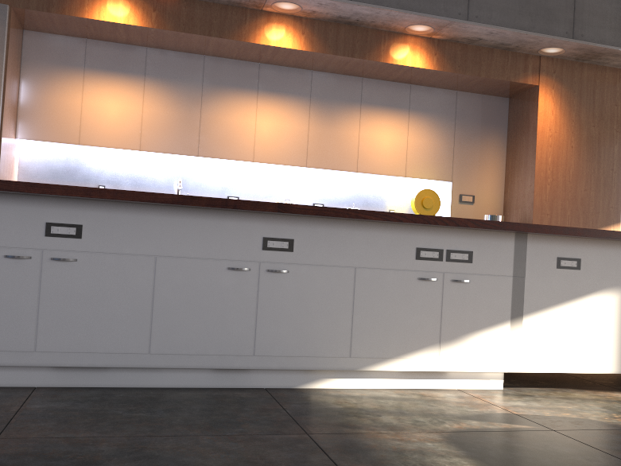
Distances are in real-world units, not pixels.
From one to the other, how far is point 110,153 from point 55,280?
3063mm

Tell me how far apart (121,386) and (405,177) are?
3.89 m

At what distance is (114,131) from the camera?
6082 millimetres

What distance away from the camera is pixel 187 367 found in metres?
3.55

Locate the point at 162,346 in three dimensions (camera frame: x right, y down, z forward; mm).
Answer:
(-729, 561, 3527)

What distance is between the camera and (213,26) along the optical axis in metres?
5.75

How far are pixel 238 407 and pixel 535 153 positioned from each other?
4296mm

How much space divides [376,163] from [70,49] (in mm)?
2818

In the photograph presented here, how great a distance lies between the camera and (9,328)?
3.37m

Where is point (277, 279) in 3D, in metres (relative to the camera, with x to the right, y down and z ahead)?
(-0.17, 0.24, 3.67)

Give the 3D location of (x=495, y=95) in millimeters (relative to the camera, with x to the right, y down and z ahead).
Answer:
(1831, -1365, 6885)

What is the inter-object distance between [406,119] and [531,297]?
3.08 metres

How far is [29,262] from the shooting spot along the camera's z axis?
11.1 ft

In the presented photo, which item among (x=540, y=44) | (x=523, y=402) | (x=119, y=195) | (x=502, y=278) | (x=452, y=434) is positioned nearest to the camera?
(x=452, y=434)

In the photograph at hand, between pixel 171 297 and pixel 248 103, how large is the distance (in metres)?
3.18

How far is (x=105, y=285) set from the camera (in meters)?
3.47

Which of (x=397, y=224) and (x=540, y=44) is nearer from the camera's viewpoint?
(x=397, y=224)

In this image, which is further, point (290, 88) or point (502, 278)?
point (290, 88)

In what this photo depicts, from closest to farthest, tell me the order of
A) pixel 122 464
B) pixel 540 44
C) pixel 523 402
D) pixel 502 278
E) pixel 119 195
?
pixel 122 464, pixel 119 195, pixel 523 402, pixel 502 278, pixel 540 44

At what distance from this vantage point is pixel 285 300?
12.1 ft

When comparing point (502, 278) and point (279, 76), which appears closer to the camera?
point (502, 278)

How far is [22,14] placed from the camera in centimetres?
557

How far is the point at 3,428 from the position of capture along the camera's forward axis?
8.66 feet
